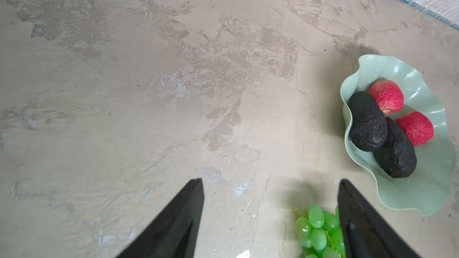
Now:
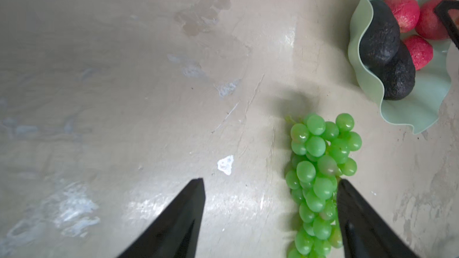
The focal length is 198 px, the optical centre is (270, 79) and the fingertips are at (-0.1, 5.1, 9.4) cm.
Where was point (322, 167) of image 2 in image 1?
out of view
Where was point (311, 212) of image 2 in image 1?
out of view
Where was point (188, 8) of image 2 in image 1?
[212, 130]
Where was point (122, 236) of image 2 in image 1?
out of view
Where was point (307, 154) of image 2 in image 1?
[312, 246]
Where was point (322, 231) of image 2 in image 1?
out of view
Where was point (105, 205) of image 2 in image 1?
out of view
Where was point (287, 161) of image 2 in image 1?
[299, 252]
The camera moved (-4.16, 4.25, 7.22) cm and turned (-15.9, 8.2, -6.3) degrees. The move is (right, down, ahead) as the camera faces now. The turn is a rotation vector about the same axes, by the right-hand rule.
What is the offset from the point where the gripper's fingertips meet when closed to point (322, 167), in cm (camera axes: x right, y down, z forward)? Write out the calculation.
Match in image 1: out of view, so can't triangulate
Depth by eye: about 19.2 cm
Right of the camera: about 5.1 cm
Down from the camera: about 8.0 cm
From the fingertips = (right, down, depth) - fingertips = (5.1, 8.0, 19.2) - (-0.1, 5.1, 9.4) = (5.2, 2.9, 9.8) cm
Between the fingers? no
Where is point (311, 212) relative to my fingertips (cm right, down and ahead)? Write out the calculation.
Match in image 1: out of view, so can't triangulate
Depth by eye: about 20.6 cm
Right of the camera: about 4.3 cm
Down from the camera: about 13.0 cm
From the fingertips = (right, down, depth) - fingertips = (4.3, 13.0, 20.6) - (-0.1, 5.1, 9.4) = (4.4, 7.9, 11.2) cm
Between the fingers? no
